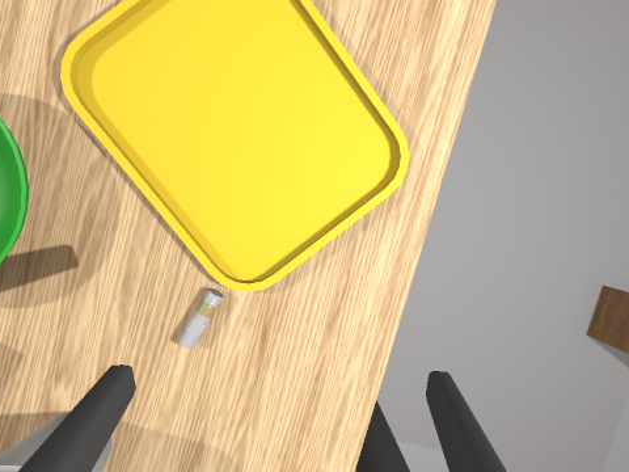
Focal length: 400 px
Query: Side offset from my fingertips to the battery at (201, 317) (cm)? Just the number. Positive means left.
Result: 8.4
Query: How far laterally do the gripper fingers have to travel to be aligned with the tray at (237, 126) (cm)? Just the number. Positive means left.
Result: 5.4
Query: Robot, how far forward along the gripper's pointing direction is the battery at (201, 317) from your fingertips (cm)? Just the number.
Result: 17.8
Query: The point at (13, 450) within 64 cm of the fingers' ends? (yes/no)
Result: yes
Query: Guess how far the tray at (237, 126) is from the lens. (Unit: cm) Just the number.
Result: 32.3
